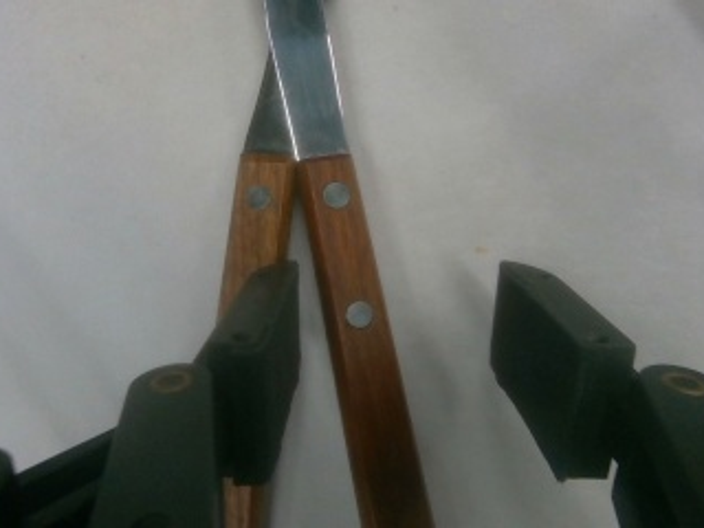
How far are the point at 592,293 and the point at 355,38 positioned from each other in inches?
3.46

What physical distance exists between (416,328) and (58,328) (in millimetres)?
92

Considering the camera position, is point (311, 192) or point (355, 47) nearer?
point (311, 192)

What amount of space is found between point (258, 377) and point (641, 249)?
0.100m

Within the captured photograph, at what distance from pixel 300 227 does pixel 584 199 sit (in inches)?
2.80

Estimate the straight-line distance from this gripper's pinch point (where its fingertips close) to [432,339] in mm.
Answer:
17

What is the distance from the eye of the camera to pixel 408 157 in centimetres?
12.1

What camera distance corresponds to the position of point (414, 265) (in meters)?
0.120

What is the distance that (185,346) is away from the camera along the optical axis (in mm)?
121

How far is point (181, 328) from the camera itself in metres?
0.122

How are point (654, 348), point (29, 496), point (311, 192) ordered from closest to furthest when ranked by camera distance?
point (29, 496) < point (311, 192) < point (654, 348)

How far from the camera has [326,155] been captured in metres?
0.095

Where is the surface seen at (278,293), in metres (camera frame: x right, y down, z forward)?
(-0.013, 0.005, 0.082)

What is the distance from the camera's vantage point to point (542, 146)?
0.119m

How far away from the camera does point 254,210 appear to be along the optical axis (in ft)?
0.308

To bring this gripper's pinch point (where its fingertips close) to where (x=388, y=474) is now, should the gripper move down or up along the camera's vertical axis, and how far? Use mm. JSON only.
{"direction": "down", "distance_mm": 31}

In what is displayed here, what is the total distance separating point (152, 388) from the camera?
0.063 meters

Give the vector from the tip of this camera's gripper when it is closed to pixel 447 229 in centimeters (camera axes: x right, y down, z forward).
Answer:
(1.5, -1.5, 0.7)

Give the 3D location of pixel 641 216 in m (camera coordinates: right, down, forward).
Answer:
(0.071, -0.012, 0.117)

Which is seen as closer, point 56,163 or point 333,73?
point 333,73

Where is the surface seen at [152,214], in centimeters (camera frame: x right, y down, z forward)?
(-5.2, -1.3, 12.4)

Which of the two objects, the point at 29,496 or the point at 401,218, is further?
the point at 401,218

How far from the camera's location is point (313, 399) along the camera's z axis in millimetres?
119

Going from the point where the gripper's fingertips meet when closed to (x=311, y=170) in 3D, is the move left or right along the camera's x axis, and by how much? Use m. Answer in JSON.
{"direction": "left", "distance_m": 0.017}

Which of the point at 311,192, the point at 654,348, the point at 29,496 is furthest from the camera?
the point at 654,348

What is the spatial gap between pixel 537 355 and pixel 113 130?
4.56 inches

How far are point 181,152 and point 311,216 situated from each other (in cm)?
5.1
